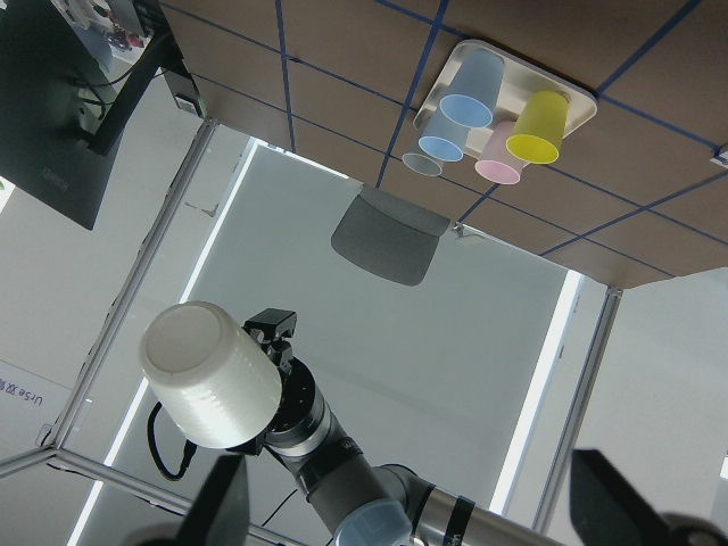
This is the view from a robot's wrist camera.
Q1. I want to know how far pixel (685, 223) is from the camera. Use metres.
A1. 0.969 metres

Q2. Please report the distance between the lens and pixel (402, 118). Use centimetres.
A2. 100.4 centimetres

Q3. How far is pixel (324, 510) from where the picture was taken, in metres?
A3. 0.572 metres

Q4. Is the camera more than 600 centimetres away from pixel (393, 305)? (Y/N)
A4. N

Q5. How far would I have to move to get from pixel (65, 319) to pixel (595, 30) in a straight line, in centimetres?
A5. 243.1 centimetres

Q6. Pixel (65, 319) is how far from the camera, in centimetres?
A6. 236.7 centimetres

